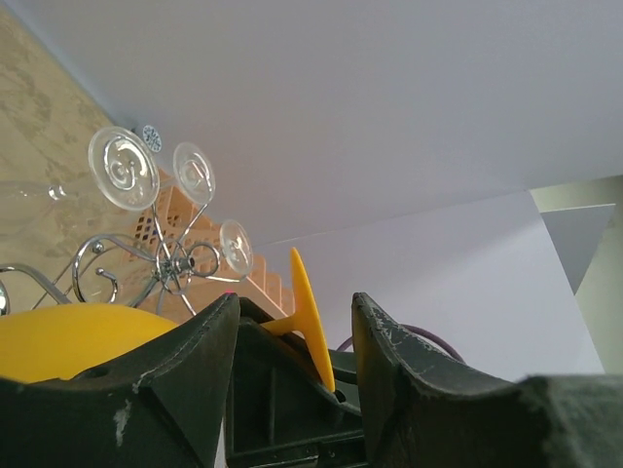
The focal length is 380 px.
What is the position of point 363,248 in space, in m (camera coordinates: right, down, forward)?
(0.142, 0.032, 1.148)

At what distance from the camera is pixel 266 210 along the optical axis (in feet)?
3.66

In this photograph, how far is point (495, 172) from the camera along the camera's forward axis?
1.01 m

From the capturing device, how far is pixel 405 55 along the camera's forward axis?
72.5 cm

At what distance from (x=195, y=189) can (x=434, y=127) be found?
65.4 cm

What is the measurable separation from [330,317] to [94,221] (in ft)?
2.10

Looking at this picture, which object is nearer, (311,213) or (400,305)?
(400,305)

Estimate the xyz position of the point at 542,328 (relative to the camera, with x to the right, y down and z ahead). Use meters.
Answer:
(0.544, 0.217, 0.901)

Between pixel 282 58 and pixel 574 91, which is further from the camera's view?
pixel 574 91

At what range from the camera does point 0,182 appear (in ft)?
1.77

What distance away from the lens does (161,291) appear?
355 mm

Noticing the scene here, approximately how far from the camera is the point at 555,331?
0.89m

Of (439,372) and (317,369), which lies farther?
(317,369)

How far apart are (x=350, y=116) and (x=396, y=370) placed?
2.712 ft

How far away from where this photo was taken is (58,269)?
602 mm

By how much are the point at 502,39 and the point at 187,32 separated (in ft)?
1.91

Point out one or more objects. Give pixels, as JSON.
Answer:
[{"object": "yellow bowl", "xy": [68, 341]}]

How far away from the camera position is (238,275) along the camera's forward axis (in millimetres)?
461
